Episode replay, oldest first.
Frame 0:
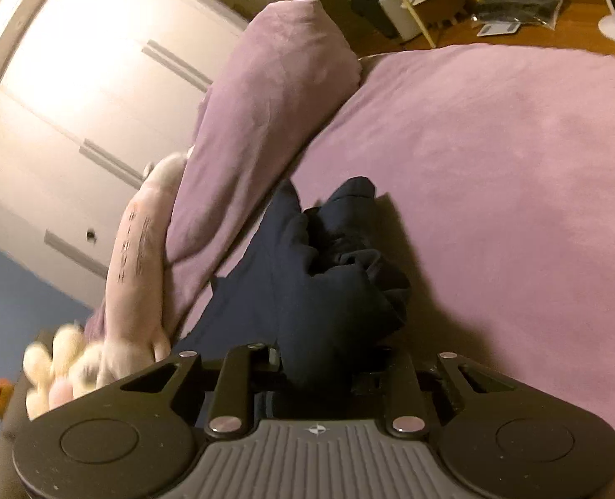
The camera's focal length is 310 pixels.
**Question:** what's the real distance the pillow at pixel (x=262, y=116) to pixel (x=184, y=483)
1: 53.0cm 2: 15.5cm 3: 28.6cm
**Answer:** 1

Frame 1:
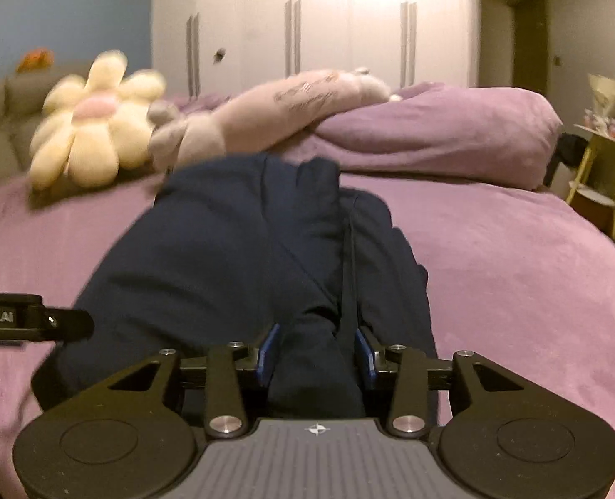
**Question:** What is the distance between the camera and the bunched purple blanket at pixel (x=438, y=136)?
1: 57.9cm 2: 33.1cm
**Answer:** 1

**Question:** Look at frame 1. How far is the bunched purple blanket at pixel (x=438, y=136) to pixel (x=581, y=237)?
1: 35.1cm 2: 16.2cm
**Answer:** 1

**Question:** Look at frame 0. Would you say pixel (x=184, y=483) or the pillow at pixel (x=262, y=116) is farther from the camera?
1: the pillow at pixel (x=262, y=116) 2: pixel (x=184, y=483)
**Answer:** 1

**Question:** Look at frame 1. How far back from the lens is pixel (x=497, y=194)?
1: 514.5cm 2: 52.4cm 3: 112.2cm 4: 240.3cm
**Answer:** 2

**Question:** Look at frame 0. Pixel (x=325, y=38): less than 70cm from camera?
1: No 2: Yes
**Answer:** 2

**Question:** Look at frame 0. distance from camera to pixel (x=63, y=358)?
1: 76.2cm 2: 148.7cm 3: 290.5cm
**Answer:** 1

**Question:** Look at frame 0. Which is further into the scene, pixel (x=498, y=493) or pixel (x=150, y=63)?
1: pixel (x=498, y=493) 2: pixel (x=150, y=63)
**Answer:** 2

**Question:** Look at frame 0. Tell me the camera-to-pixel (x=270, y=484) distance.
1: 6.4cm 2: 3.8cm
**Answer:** 2

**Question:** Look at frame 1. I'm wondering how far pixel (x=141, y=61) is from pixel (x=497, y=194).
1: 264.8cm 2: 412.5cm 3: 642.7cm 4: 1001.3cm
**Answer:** 1

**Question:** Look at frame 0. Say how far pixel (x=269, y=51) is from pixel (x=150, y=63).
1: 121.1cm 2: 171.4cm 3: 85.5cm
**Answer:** 2

